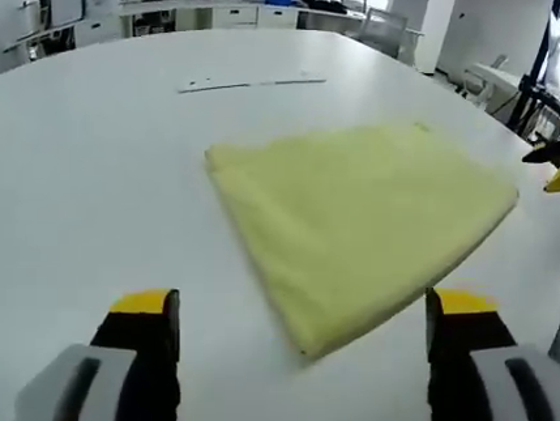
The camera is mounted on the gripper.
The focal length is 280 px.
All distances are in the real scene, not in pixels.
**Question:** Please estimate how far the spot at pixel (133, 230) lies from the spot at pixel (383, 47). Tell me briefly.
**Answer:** 2.920m or so.

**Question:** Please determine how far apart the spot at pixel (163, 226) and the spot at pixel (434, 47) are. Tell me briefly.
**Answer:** I'd say 4.858m.

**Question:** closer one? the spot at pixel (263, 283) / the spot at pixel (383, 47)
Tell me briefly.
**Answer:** The spot at pixel (263, 283) sits closer.

